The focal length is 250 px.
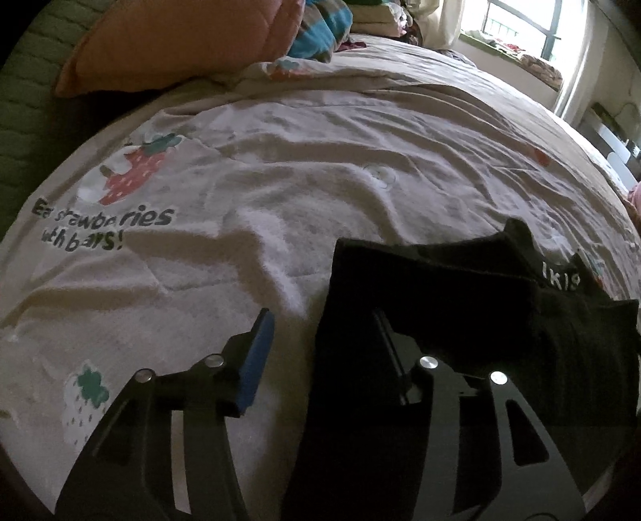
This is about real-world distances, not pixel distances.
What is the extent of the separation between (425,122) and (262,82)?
0.234 m

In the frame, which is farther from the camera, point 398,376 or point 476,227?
point 476,227

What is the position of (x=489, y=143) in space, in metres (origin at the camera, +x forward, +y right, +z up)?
(0.275, 0.252, 0.166)

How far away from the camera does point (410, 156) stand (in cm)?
22.6

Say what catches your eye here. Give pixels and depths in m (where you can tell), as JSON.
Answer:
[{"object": "strawberry-print bedspread", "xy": [280, 180], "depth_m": 0.192}, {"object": "black garment", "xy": [460, 296], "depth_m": 0.126}, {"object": "green quilted headboard", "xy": [24, 92]}]

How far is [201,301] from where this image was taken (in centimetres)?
13.8

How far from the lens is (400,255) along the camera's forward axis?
5.48 inches

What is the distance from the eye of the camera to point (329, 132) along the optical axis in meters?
0.240

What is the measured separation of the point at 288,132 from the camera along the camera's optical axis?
23.3 cm

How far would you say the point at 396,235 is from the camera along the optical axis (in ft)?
0.571

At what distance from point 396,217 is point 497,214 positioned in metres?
0.119

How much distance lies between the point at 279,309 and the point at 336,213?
8.2 centimetres

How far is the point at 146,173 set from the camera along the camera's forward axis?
0.204 metres

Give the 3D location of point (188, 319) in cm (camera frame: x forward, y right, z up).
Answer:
(13.1, -7.9, -3.9)

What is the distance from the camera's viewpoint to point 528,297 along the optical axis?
0.119 metres

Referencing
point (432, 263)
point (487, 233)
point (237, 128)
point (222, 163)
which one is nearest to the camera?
point (432, 263)

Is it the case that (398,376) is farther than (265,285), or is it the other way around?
(265,285)

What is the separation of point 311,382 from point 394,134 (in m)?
0.260
